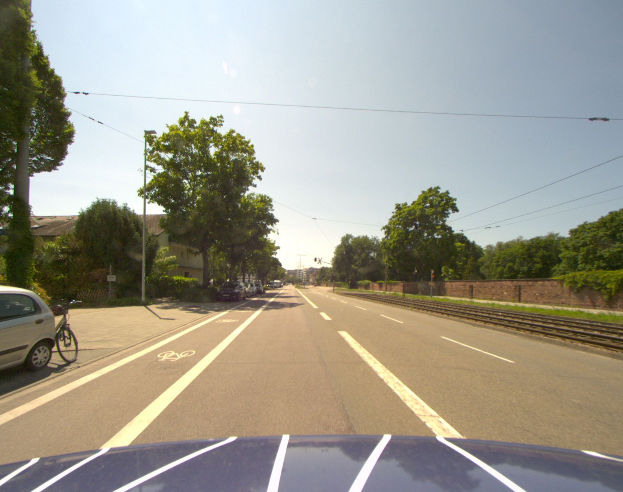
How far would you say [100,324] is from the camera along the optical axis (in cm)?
1009

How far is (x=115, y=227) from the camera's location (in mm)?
17786

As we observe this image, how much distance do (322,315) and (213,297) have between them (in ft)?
36.1

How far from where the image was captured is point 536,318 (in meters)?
18.1

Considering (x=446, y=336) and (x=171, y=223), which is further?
(x=171, y=223)

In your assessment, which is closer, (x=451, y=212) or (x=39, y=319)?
(x=39, y=319)

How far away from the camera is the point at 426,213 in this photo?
46.9 meters

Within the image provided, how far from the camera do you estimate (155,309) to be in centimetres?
1552

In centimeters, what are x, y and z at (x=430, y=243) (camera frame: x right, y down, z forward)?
(1968, -21, 5321)

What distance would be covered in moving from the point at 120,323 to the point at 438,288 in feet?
132

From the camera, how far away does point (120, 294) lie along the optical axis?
1710 centimetres

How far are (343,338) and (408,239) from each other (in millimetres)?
41214

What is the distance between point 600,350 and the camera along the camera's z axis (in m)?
9.92

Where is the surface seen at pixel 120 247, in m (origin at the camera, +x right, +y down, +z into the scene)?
(-12.69, 0.08, 18.86)

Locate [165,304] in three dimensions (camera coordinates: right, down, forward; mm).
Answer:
(-9418, 3719, 18103)

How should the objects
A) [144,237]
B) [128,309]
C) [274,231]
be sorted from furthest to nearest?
[274,231], [144,237], [128,309]

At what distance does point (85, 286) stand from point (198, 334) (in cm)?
1521

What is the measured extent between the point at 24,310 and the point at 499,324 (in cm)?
1784

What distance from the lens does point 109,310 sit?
14.2 m

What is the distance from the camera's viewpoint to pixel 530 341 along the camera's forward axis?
427 inches

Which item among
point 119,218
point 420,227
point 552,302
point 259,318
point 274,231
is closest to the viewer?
point 259,318

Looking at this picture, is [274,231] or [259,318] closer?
[259,318]

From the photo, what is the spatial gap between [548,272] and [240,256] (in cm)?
8611
